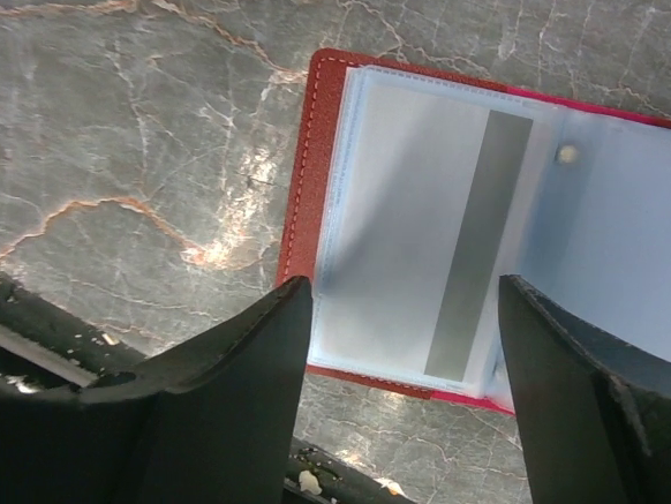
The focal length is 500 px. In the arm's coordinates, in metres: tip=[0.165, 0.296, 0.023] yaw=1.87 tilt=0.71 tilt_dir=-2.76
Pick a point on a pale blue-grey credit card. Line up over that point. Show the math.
Pale blue-grey credit card: pixel (407, 205)
Going straight down, the gripper lands at: (408, 275)
Offset right in the picture ~ 0.001 m
Offset up in the picture ~ 0.023 m
Picture right, in the arm's axes = (cos(yaw), sin(yaw)) = (cos(1.87), sin(1.87)) = (-0.295, 0.956)
Picture up, in the arm's axes = (-sin(yaw), cos(yaw)) = (-0.956, -0.295)
Move = offset right * picture right + offset up * picture up = 0.001 * (-0.295, 0.956) + 0.023 * (-0.956, -0.295) = (-0.022, -0.006) m
Goal = tip + move = (0.165, 0.296) + (-0.022, -0.006) = (0.143, 0.290) m
Length of the move = sqrt((-0.022)**2 + (-0.006)**2) = 0.023 m
Lined up to begin with (within 0.02 m)? 0.023 >= 0.02, so no
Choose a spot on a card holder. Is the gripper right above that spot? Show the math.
Card holder: pixel (302, 171)
Going straight down, the gripper lands at: (408, 275)
Offset right in the picture ~ -0.033 m
Offset up in the picture ~ 0.033 m
Picture right, in the arm's axes = (cos(yaw), sin(yaw)) = (cos(1.87), sin(1.87)) = (-0.295, 0.956)
Picture up, in the arm's axes = (-sin(yaw), cos(yaw)) = (-0.956, -0.295)
Move = offset right * picture right + offset up * picture up = -0.033 * (-0.295, 0.956) + 0.033 * (-0.956, -0.295) = (-0.022, -0.041) m
Goal = tip + move = (0.165, 0.296) + (-0.022, -0.041) = (0.143, 0.255) m
Length of the move = sqrt((-0.022)**2 + (-0.041)**2) = 0.047 m
Lined up (within 0.02 m)? 0.047 >= 0.02, so no
